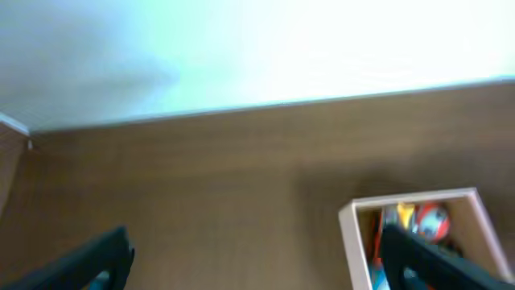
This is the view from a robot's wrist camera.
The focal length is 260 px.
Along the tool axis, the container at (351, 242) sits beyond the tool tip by 23.7 centimeters.
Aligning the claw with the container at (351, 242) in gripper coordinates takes 15.0 centimeters to the right and 25.2 centimeters down.
